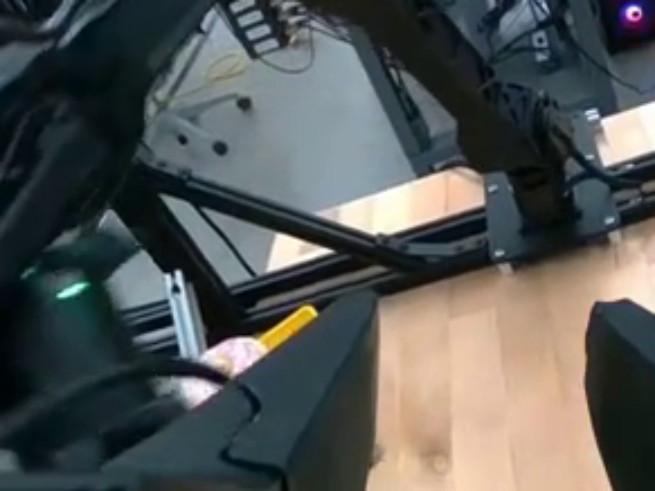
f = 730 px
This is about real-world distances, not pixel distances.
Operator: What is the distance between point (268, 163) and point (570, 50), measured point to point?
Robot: ~1.32m
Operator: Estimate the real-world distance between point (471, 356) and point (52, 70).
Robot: ~0.46m
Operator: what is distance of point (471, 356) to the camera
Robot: ~0.64m
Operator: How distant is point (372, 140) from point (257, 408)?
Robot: ~2.71m
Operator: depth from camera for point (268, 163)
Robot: ~3.00m
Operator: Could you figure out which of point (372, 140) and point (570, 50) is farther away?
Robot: point (372, 140)
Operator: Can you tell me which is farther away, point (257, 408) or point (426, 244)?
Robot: point (426, 244)
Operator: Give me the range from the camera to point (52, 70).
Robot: ~0.26m
